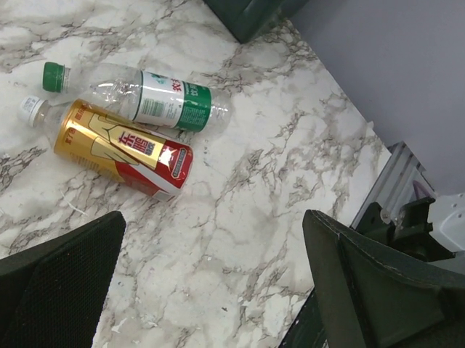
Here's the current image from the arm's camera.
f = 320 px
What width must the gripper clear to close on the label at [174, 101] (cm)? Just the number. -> 5.8
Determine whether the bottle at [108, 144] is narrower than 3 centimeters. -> Nope
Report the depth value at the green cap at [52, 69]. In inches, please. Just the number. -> 13.3
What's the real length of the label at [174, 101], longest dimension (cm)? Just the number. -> 8.8
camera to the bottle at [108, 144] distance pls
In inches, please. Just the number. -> 12.8
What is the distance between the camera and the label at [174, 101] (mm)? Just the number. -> 385
